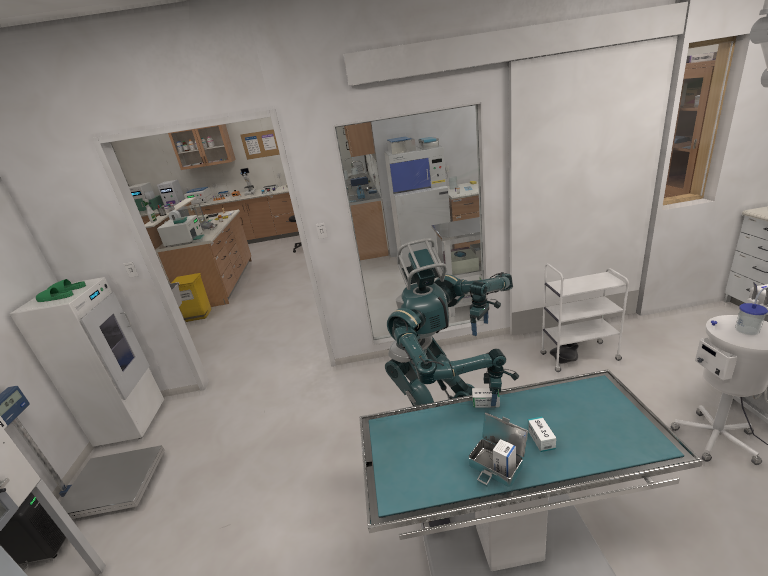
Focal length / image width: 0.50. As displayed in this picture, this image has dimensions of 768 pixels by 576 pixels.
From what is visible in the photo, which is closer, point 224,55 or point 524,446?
point 524,446

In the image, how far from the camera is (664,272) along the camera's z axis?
11.294 feet

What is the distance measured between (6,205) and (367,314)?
2.62 meters

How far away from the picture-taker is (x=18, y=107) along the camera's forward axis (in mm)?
2509

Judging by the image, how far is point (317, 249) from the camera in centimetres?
311.5

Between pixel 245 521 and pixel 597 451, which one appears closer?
pixel 597 451

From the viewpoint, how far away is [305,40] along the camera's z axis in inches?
99.59

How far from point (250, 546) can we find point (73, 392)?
68.72 inches

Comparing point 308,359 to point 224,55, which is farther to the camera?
point 308,359

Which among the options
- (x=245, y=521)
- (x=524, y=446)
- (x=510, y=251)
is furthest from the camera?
(x=510, y=251)

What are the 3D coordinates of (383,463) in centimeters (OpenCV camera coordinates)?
(-0.2, 69.8, 158.0)

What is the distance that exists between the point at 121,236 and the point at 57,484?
1711 mm

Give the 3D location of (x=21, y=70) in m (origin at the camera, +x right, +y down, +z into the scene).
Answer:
(-2.219, -1.331, 2.432)

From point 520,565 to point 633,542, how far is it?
1.958ft

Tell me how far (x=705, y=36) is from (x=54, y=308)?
4.67 meters

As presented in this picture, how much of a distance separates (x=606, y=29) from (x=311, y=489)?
3.51 m

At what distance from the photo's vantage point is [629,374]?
2.96 meters

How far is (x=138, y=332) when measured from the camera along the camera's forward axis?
3.24 meters

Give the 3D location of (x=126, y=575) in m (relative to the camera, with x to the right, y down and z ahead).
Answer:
(-1.383, 1.544, 2.134)

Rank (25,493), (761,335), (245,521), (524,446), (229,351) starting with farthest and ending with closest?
1. (229,351)
2. (245,521)
3. (761,335)
4. (25,493)
5. (524,446)

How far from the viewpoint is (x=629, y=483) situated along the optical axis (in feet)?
7.22

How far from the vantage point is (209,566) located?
2115 mm

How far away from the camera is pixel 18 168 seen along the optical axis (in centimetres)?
265.1
